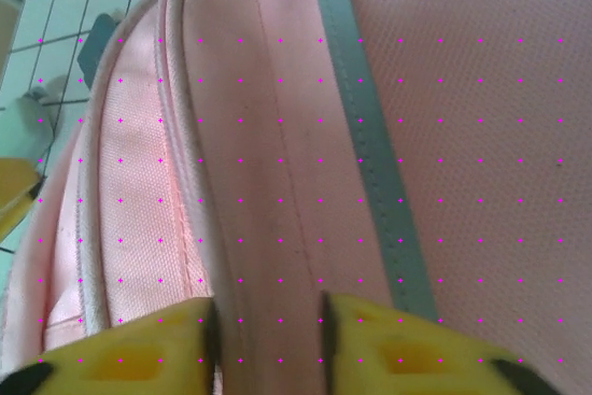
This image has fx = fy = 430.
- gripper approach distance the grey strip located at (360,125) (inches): 1.5
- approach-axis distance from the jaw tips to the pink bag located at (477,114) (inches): 1.6
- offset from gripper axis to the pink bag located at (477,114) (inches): 2.2 right; 1.3 up
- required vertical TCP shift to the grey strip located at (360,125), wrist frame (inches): 1.2 up
